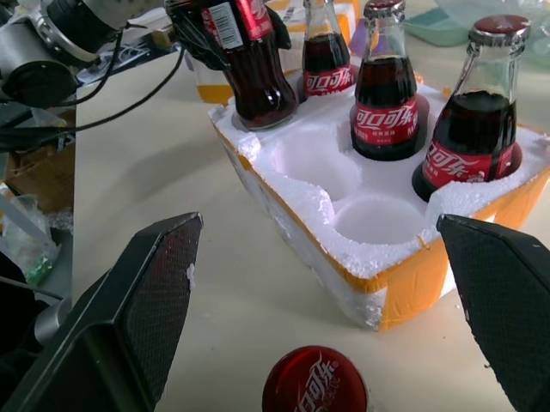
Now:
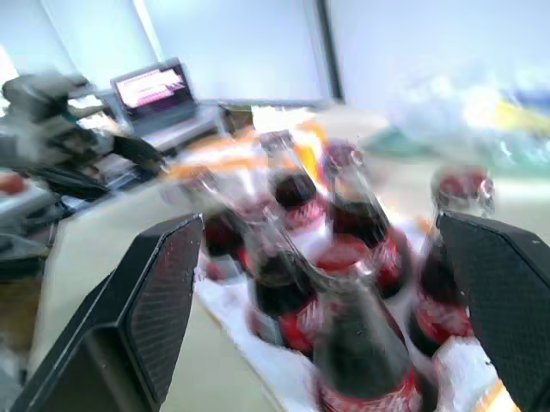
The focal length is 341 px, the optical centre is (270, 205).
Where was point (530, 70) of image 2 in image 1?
out of view
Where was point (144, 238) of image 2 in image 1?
on the gripper
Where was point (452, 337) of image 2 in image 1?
[454, 183]
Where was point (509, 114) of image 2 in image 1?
out of view
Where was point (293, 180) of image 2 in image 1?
[329, 43]
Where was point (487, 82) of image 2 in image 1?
out of view
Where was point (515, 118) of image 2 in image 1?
out of view
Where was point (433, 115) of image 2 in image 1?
out of view
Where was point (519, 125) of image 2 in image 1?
out of view
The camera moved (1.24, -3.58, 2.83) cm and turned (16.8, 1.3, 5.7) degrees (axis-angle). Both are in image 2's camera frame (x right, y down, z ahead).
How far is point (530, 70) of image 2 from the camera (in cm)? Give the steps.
In image 1: out of view, so can't triangulate
Estimated depth ≈ 51.4 cm
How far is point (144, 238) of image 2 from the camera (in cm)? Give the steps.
In image 1: it moves with the camera, so can't triangulate
Estimated depth ≈ 7.6 cm
